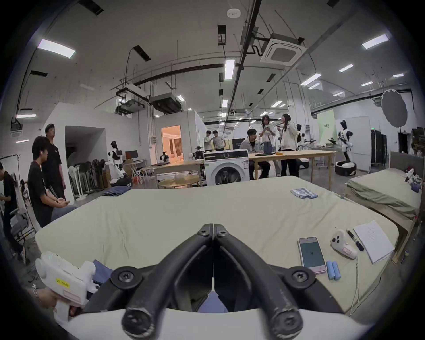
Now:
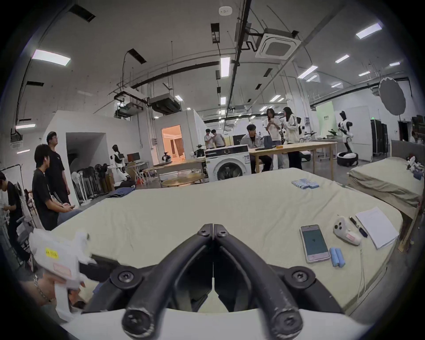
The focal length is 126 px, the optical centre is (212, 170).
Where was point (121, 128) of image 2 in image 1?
[121, 125]
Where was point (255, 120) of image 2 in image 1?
[255, 124]
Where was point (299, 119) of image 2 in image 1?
[299, 126]
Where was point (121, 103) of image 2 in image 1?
[123, 100]
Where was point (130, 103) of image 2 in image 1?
[132, 100]
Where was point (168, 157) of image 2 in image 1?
[166, 156]
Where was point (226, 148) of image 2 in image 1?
[225, 152]
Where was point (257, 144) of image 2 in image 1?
[257, 149]
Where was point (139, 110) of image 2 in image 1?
[140, 107]
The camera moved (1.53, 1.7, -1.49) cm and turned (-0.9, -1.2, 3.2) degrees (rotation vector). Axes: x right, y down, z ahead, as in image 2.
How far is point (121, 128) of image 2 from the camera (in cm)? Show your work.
Match in image 1: (121, 125)
Lens distortion: too large to triangulate
Depth ~ 468.8 cm
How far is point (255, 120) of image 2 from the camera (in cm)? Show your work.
Match in image 1: (255, 124)
Lens distortion: too large to triangulate
Depth ~ 862.5 cm
